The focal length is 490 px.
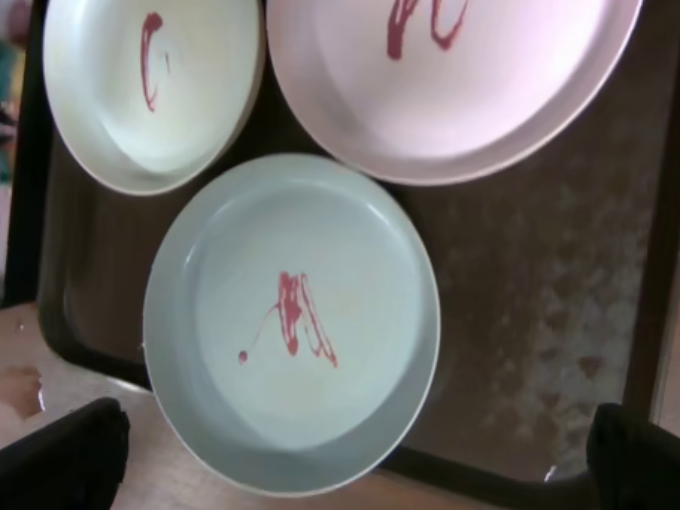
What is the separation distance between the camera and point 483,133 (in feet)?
0.813

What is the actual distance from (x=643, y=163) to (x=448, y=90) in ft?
0.333

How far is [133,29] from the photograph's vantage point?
1.114ft

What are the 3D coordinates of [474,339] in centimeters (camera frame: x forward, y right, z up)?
(25.3, 7.1, -4.4)

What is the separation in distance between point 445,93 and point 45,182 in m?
0.303

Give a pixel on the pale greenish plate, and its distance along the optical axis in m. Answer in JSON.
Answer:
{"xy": [293, 325], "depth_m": 0.285}

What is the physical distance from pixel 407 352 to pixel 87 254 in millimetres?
262

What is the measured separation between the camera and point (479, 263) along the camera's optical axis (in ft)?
0.829

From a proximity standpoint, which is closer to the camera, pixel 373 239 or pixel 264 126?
pixel 373 239

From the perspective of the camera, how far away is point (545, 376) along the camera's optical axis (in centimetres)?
23.8

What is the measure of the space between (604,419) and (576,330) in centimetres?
15.9

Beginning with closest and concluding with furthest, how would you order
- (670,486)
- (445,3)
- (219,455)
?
(670,486), (445,3), (219,455)

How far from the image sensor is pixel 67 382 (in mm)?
384

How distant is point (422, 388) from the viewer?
0.242 m

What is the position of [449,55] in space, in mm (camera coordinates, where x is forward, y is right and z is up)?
(252, 58, 105)

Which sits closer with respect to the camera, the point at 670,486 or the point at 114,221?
the point at 670,486

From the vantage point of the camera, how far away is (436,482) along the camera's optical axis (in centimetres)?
25.6

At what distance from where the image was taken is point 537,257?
0.241 m
